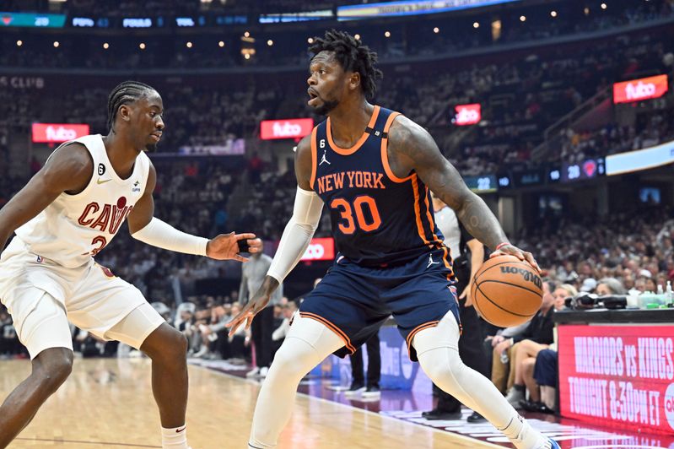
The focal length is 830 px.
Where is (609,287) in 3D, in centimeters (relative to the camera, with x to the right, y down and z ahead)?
(272, 63, 829)

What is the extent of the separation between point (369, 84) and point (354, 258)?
0.91 metres

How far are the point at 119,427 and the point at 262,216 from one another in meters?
26.0

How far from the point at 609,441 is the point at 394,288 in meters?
2.59

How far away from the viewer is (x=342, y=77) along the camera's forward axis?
418cm

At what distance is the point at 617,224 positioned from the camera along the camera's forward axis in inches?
1023

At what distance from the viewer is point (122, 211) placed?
4.58 meters

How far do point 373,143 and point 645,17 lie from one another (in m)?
30.8

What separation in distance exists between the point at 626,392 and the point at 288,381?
3.61m

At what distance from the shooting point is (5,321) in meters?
22.6

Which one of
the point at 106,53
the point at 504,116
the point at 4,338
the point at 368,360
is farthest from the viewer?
the point at 106,53

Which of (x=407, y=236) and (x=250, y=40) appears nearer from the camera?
(x=407, y=236)

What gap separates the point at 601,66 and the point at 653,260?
17318mm

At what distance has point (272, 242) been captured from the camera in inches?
1129

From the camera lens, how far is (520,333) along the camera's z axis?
829 centimetres

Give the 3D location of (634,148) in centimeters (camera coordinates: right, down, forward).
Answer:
(916, -235, 2557)

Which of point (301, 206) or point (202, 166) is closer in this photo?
point (301, 206)

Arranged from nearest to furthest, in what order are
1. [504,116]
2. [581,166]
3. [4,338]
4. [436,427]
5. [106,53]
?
[436,427] → [4,338] → [581,166] → [504,116] → [106,53]

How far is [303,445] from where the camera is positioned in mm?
6054

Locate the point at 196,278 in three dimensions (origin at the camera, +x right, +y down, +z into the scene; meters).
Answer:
(-4.67, 1.82, 27.77)

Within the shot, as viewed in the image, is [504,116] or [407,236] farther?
[504,116]

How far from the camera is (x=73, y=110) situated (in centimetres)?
3867

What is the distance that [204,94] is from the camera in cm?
4019
